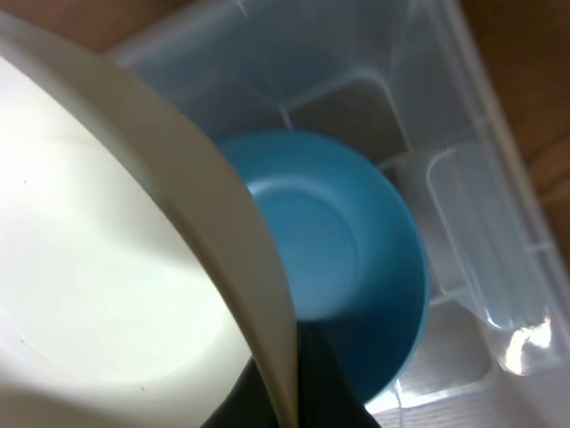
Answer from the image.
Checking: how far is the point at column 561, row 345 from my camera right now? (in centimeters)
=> approximately 26.0 centimeters
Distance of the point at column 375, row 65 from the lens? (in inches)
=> approximately 10.7 inches
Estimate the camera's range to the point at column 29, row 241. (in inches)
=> approximately 5.3 inches
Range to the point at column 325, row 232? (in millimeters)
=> approximately 259 millimeters
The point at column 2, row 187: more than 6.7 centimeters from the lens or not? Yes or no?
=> yes
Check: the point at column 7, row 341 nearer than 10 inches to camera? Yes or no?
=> yes
